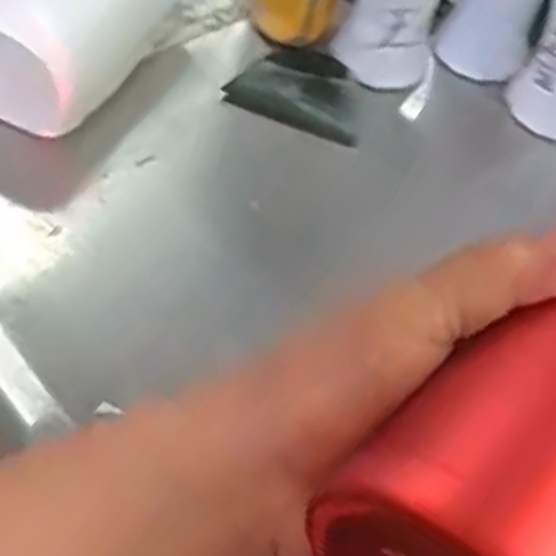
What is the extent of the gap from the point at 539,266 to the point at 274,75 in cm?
34.1

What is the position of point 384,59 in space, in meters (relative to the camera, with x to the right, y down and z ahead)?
(0.066, -0.135, 0.573)

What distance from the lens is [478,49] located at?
588mm

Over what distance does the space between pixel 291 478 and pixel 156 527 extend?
39mm

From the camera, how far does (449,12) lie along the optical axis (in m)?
0.59

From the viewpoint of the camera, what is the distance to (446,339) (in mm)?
254

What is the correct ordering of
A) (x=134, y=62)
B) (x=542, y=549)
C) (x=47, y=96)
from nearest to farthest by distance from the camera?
1. (x=542, y=549)
2. (x=47, y=96)
3. (x=134, y=62)

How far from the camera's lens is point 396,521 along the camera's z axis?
8.79 inches

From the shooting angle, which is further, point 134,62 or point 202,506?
point 134,62

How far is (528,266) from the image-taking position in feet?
0.82

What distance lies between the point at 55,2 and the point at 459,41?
0.838ft

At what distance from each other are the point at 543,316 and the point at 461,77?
0.38 m

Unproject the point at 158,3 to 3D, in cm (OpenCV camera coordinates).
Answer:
(-7.0, -16.0, 53.3)

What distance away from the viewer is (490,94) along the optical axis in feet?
1.98

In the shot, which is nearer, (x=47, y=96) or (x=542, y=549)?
(x=542, y=549)

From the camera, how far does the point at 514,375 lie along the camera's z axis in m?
0.25

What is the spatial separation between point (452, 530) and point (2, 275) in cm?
39.9

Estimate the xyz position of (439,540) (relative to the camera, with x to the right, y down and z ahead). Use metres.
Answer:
(0.036, 0.059, 0.220)

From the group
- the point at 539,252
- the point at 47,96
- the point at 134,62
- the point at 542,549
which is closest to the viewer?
the point at 542,549

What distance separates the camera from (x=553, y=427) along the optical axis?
0.24 m

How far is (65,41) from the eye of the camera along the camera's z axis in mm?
487

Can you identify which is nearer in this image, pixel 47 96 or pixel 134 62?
pixel 47 96

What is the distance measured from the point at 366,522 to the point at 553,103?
0.40 meters
